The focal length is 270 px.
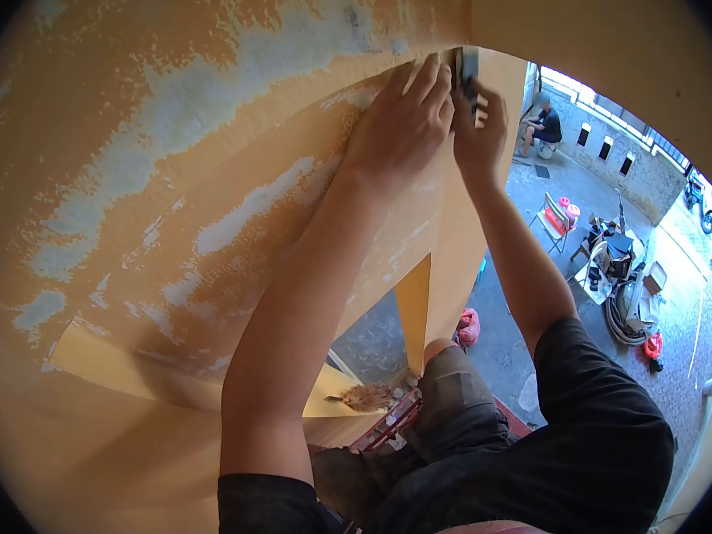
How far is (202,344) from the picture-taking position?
0.26 metres

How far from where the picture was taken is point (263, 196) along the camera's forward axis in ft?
0.70

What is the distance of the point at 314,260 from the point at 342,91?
5.71 inches

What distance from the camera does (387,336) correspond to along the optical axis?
8.693ft

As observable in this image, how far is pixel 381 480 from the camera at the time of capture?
1.417 feet

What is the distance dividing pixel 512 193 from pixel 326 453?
149.65 inches

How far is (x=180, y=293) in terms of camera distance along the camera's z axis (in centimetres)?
20.8

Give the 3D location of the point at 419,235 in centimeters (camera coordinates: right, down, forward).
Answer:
(10.6, -5.2, 45.0)

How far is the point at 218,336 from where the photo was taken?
0.27 meters

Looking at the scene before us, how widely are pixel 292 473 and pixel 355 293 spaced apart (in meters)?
0.29

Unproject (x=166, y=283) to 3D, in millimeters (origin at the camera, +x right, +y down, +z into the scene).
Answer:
(-161, 15, 192)

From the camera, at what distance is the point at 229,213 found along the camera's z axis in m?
0.20

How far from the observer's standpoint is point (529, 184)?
3.33 metres

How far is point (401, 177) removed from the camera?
0.24m

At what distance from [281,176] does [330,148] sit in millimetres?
52

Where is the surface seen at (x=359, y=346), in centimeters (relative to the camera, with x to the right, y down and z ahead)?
(3.9, 79.1, 265.9)

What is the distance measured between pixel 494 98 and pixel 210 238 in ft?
1.11
